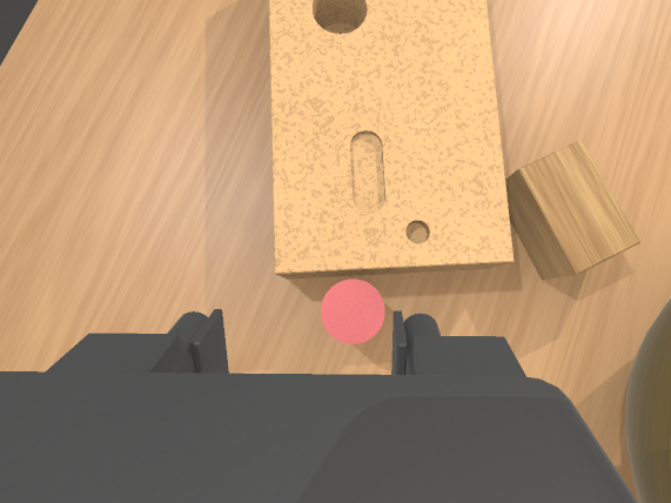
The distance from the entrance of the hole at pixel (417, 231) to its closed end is 0.7 cm.
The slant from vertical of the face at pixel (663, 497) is 8 degrees.
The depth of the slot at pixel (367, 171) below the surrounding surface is 0.3 cm.
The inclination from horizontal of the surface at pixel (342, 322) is 0 degrees.
